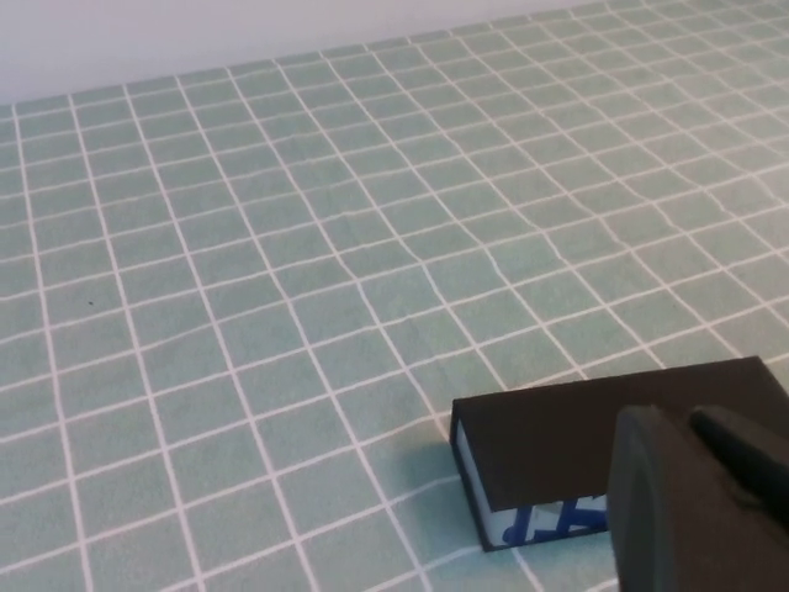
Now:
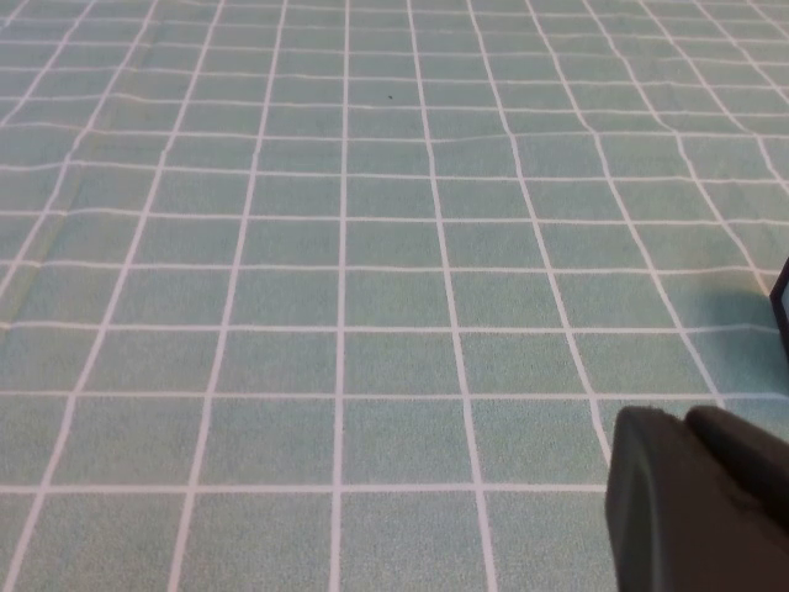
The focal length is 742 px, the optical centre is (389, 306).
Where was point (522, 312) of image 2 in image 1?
[254, 534]
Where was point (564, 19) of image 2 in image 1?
[242, 153]
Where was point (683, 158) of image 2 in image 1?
[366, 305]
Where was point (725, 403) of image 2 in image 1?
[427, 574]
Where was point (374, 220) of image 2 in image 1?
[101, 469]
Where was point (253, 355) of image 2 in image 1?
out of view
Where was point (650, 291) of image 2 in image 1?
[357, 469]
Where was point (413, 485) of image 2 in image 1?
out of view
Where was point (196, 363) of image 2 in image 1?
out of view
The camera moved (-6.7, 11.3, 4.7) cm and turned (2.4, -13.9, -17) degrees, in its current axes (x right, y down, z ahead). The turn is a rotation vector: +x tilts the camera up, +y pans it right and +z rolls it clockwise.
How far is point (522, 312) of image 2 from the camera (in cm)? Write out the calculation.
Match in image 1: (254, 534)
Lens distortion: small
Without the rotation = (254, 534) rotated by (-2.4, 13.9, 17) degrees = (368, 539)
Disparity in y = 539 − 312 = 227 px
Pixels from centre = 539 − 306 = 233 px
Depth = (focal length × move down − pixels from centre × move ahead) ÷ disparity = (742 × 11.3 − 233 × 4.7) ÷ 227 = (8384.6 − 1095.1) ÷ 227 = 7289.5 ÷ 227 = 32.1 cm
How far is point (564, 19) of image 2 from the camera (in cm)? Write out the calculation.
Match in image 1: (242, 153)
Lens distortion: small
Without the rotation = (242, 153) rotated by (-2.4, 13.9, 17) degrees = (467, 177)
Disparity in y = 177 − 19 = 158 px
Pixels from centre = 177 − 306 = -129 px
Depth = (focal length × move down − pixels from centre × move ahead) ÷ disparity = (742 × 11.3 − (-129) × 4.7) ÷ 158 = (8384.6 − (-606.3)) ÷ 158 = 8990.9 ÷ 158 = 56.9 cm
